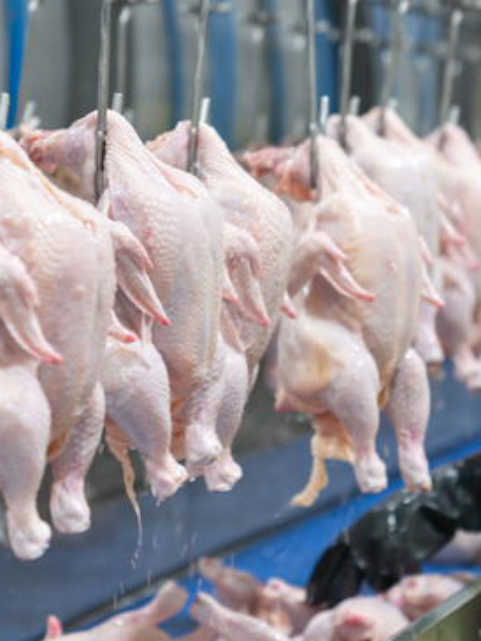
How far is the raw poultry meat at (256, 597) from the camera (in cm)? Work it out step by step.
Endpoints: (198, 561), (315, 613)
Actual size ≈ 29.3 cm
Size in pixels = √((315 - 198)² + (613 - 561)²) = 128 px
Focal length ≈ 1290 px
Depth = focal length · actual size / size in pixels = 1290 · 29.3 / 128 = 295.3 cm
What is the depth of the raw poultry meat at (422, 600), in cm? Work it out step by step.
Endpoints: (406, 618), (471, 575)
Actual size ≈ 18.6 cm
Size in pixels = √((471 - 406)² + (618 - 575)²) = 78 px
Depth = focal length · actual size / size in pixels = 1290 · 18.6 / 78 = 307.6 cm
